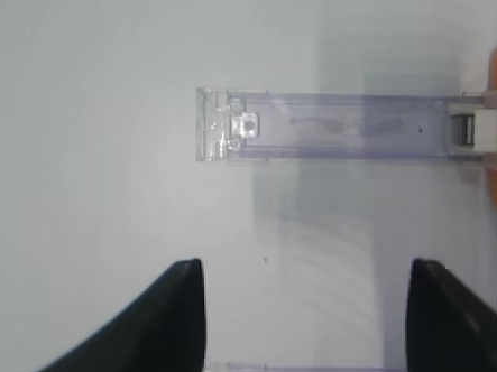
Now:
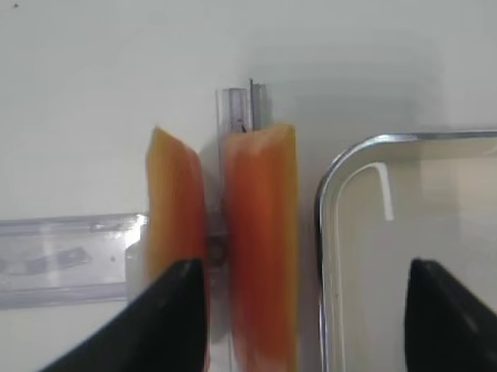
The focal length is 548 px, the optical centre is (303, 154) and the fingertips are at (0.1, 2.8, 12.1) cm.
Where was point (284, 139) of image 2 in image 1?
out of view
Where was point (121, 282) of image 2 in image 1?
[426, 149]
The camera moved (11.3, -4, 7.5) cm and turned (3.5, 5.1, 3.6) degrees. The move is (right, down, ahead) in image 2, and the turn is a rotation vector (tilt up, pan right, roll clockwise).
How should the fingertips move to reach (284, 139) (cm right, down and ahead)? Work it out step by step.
Match in image 1: out of view, so can't triangulate
Depth ≈ 14.1 cm
Right of the camera = (x − centre x) × depth / focal length = (284 − 303) × 14.1 / 548 = -0.5 cm
Down from the camera = (y − centre y) × depth / focal length = (139 − 154) × 14.1 / 548 = -0.4 cm
Offset = (right, down, depth) − fingertips = (-0.5, -0.4, 14.1) − (0.1, 2.8, 12.1) = (-0.6, -3.2, 2.0) cm
Between the fingers? no
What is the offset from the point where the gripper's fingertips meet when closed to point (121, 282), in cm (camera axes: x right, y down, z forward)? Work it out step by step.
Match in image 1: (426, 149)
Lens distortion: small
Corrected for the turn = (426, 149) rotated by (-3.5, -5.1, -3.6) degrees = (376, 176)
Parallax in x = 376 − 121 = 255 px
Pixels from centre = 376 − 303 = 73 px
Depth = (focal length × move right − pixels from centre × move ahead) / parallax = (548 × 11.3 − 73 × 7.5) / 255 = (6192.4 − 547.5) / 255 = 5644.9 / 255 = 22.1 cm
Right of the camera = (x − centre x) × depth / focal length = (121 − 303) × 22.1 / 548 = -7.3 cm
Down from the camera = (y − centre y) × depth / focal length = (282 − 154) × 22.1 / 548 = 5.2 cm
Offset = (right, down, depth) − fingertips = (-7.3, 5.2, 22.1) − (0.1, 2.8, 12.1) = (-7.4, 2.4, 10.0) cm
Between the fingers? no
